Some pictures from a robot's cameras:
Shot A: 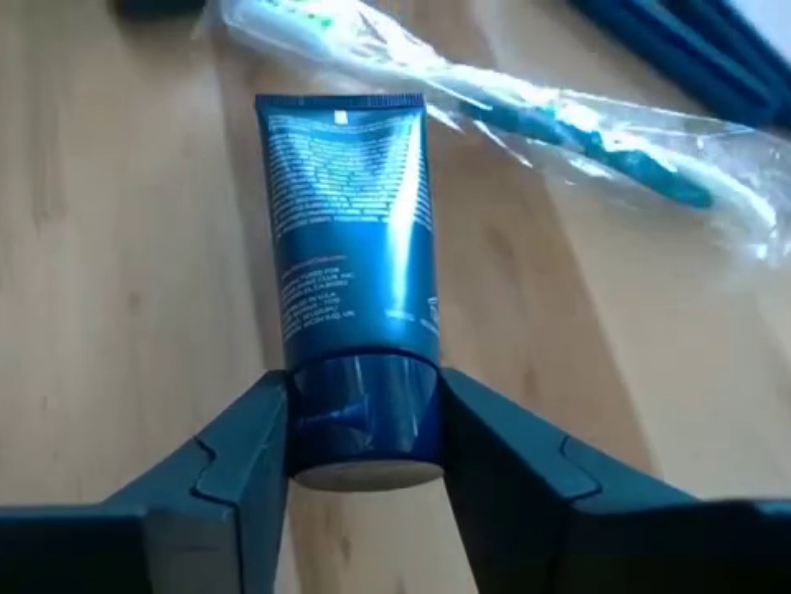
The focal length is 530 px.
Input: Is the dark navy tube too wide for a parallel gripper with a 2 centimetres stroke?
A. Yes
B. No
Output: A.
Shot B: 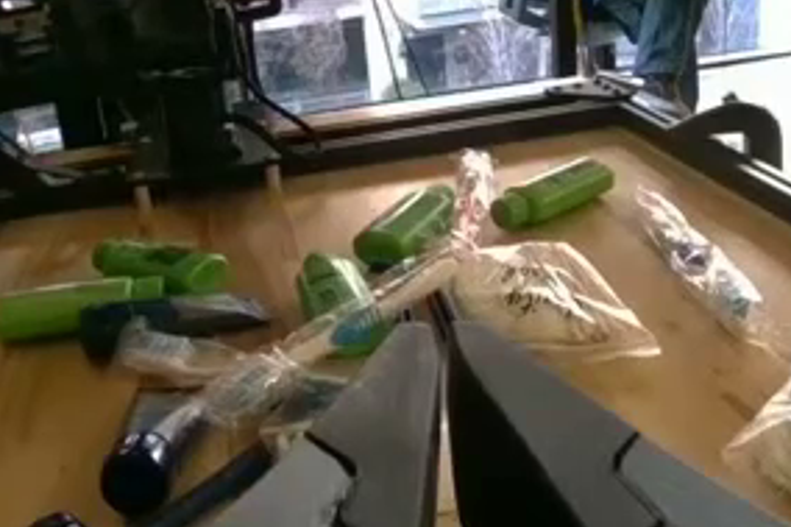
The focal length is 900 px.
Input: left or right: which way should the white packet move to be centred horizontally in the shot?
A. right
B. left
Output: B.
